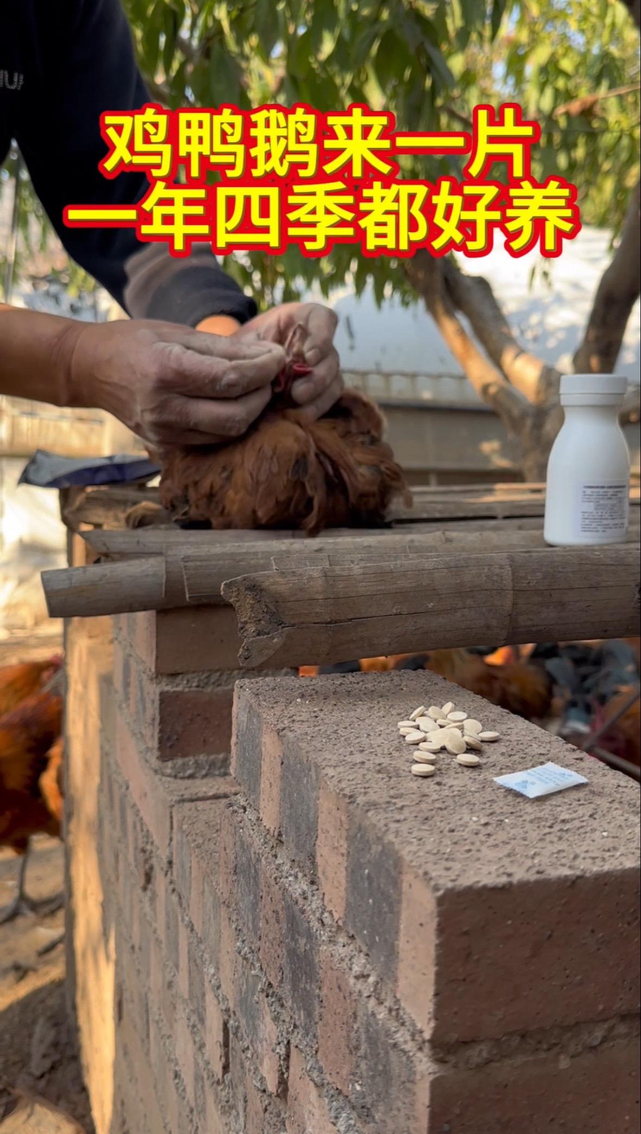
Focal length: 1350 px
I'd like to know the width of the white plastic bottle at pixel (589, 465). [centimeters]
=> 5.9 centimeters
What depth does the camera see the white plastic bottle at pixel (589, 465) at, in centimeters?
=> 100.2 centimeters
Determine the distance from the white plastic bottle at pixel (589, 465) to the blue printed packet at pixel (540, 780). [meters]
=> 0.403 meters
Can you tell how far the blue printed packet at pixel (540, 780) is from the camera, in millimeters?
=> 653 millimeters
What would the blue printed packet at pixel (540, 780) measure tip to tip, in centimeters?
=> 4.3 centimeters
